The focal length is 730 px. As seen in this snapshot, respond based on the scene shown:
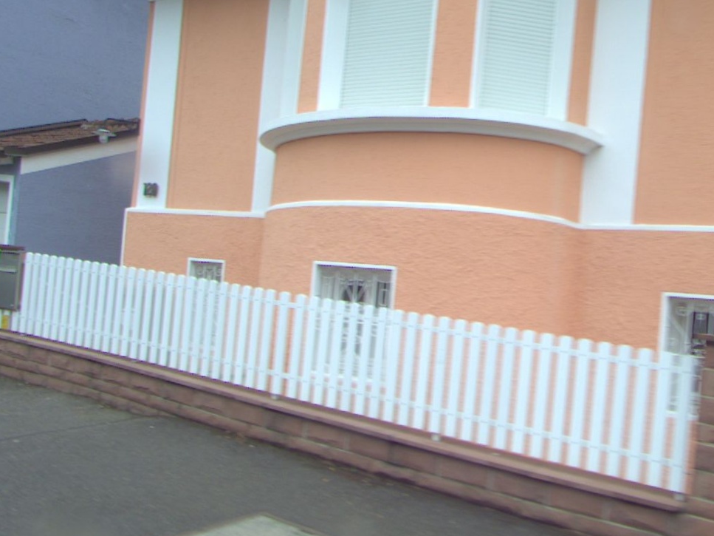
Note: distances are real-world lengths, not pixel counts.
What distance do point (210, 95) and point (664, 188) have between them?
5.90 meters

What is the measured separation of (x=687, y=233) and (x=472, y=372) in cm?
244

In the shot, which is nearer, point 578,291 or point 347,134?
point 578,291

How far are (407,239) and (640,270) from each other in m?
2.10

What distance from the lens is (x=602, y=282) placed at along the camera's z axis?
636cm

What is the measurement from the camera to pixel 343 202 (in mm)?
6959

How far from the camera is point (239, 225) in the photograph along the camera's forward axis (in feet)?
30.1

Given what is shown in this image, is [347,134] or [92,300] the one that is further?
[92,300]

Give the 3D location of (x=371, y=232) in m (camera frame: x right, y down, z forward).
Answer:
(0.15, -0.31, 6.76)

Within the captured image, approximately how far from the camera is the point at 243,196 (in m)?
9.29

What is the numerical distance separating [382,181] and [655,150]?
2.48 meters

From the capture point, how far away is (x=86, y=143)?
13.3m

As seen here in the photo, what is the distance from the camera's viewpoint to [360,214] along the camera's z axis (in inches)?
269

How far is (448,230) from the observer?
6411 millimetres

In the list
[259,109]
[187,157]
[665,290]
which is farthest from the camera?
[187,157]

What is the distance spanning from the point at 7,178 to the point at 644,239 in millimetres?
10344

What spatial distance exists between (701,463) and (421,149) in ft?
11.7

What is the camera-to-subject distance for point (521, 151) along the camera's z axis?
6.34m

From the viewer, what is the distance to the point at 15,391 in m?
7.64

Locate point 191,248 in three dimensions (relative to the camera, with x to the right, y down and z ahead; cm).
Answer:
(-200, -21, 965)

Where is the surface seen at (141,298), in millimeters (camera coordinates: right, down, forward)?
(-1922, 280, 7168)

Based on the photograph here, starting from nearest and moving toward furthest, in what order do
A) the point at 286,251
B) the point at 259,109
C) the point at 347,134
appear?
1. the point at 347,134
2. the point at 286,251
3. the point at 259,109

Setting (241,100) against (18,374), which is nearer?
(18,374)
